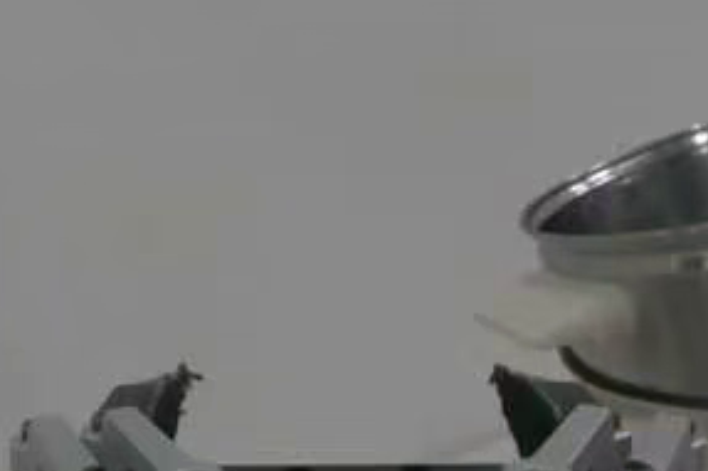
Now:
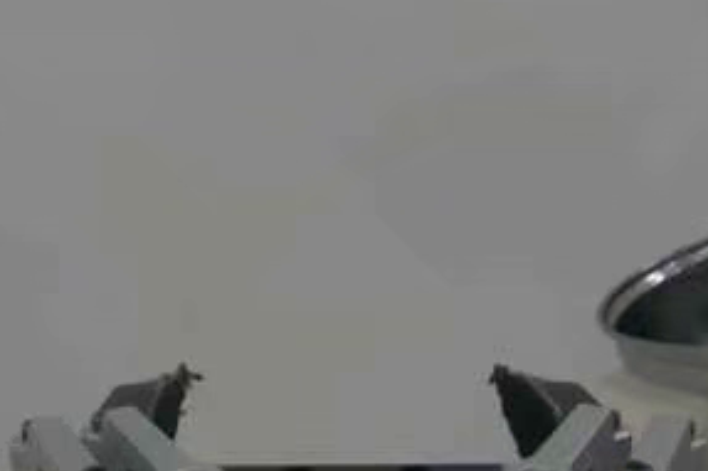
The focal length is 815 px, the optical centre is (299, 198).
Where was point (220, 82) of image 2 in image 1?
[154, 0]
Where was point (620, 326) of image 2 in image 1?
[543, 228]
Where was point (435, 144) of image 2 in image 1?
[370, 66]
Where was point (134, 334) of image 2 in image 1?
[68, 255]
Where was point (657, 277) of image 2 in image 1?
[581, 188]
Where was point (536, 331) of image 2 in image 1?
[467, 252]
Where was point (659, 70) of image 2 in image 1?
out of view
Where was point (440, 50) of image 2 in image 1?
out of view
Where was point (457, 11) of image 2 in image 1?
out of view
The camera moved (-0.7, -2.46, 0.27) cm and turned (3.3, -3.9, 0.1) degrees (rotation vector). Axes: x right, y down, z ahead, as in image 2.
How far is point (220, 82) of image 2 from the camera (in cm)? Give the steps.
In image 1: (154, 0)
Lens distortion: small
Without the rotation = (154, 0) rotated by (-3.3, 3.9, -0.1) degrees = (212, 51)
Disparity in y = 51 - 82 = -31 px
Pixels from centre = 51 - 198 = -147 px
Depth = (focal length × move down - pixels from centre × move ahead) / disparity = (815 × (-2.46) - (-147) × 0.27) / (-31) = (-2004.9 - (-39.69)) / (-31) = -1965.21 / (-31) = 63.4 cm
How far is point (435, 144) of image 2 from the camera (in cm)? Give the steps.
In image 1: (370, 66)
Lens distortion: small
Without the rotation = (370, 66) rotated by (-3.3, 3.9, -0.1) degrees = (425, 113)
Disparity in y = 113 - 144 = -31 px
Pixels from centre = 113 - 198 = -85 px
Depth = (focal length × move down - pixels from centre × move ahead) / disparity = (815 × (-2.46) - (-85) × 0.27) / (-31) = (-2004.9 - (-22.95)) / (-31) = -1981.95 / (-31) = 63.9 cm
